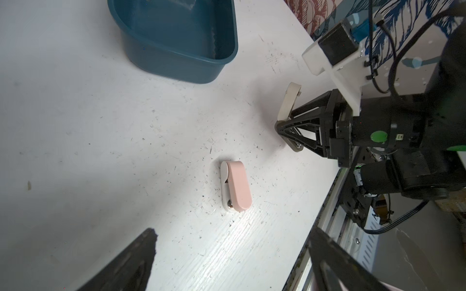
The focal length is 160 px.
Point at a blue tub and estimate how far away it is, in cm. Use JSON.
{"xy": [180, 37], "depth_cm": 28.9}
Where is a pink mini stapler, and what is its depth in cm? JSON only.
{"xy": [237, 198], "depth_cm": 20.1}
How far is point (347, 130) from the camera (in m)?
0.177
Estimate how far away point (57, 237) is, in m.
0.154
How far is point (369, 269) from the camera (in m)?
0.305
